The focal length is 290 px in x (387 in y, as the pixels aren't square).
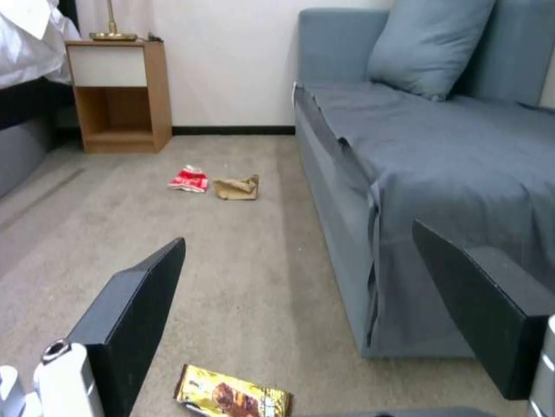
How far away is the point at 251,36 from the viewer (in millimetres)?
1732

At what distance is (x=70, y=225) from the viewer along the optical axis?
97.6 centimetres

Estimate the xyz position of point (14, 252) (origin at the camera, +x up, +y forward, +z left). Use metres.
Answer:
(-0.098, 0.845, 0.784)

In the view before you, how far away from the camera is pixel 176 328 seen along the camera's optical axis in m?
0.637

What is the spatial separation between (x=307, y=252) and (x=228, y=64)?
1253 mm

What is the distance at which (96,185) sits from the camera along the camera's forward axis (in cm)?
123.0

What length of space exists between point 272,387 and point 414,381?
27.1 cm

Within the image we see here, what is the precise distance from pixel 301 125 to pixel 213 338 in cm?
78.1

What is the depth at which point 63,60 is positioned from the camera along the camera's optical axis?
1332mm

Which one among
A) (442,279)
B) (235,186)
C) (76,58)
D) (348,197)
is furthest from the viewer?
(76,58)

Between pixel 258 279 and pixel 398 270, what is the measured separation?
42.3 cm

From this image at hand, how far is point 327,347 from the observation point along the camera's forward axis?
607 millimetres

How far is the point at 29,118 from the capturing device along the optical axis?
1.296m

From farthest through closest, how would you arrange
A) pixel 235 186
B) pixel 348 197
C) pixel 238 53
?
pixel 238 53
pixel 235 186
pixel 348 197

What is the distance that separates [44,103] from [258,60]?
44.63 inches

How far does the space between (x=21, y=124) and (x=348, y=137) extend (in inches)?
57.12

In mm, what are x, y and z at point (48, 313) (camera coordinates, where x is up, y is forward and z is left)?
(-183, 663, 535)

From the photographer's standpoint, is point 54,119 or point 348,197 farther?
point 54,119

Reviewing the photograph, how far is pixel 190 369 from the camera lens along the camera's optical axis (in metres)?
0.530

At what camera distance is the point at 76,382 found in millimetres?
61

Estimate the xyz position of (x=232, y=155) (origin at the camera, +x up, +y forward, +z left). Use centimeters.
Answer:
(22.1, 158.2, 25.0)

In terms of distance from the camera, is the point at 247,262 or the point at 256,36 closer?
the point at 247,262
